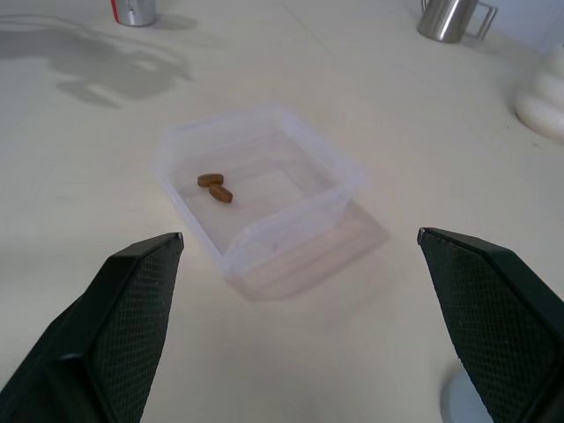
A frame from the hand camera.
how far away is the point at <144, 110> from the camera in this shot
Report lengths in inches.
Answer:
Depth: 13.0 inches.
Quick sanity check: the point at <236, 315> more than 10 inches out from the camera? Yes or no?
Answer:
No.
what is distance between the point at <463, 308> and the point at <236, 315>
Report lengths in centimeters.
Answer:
13.7 centimeters or so.
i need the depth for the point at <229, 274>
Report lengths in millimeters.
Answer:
It's 217 millimeters away.
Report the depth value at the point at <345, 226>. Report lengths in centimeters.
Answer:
That's 25.9 centimeters.
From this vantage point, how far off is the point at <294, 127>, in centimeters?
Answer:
28.9 centimeters, roughly.
